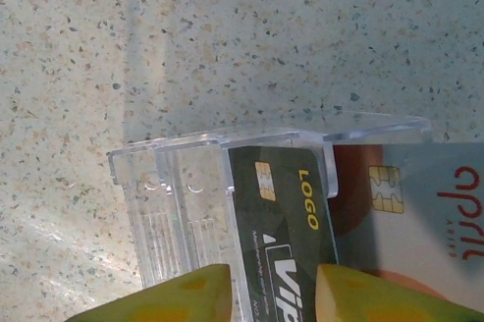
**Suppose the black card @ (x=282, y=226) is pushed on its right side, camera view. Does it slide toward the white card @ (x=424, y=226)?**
no

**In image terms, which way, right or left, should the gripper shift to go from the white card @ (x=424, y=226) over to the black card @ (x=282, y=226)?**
left

